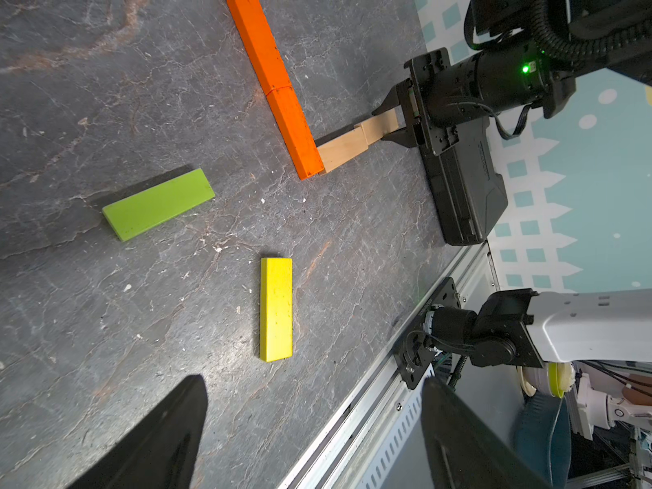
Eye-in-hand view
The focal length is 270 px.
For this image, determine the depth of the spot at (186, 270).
The distance between the lens and the spot at (186, 270) is 0.217m.
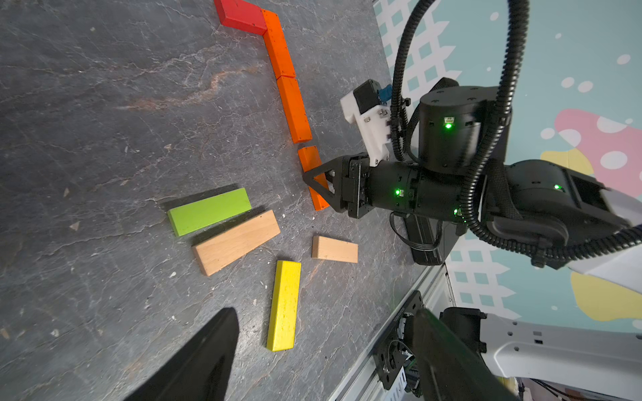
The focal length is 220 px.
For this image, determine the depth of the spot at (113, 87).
The distance between the lens and the spot at (113, 87) is 0.194m.
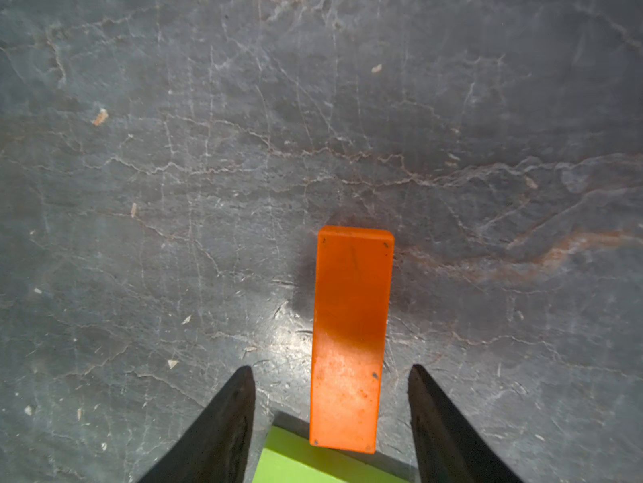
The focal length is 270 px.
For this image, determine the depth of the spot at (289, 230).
The distance between the lens and the spot at (289, 230) is 0.123m.
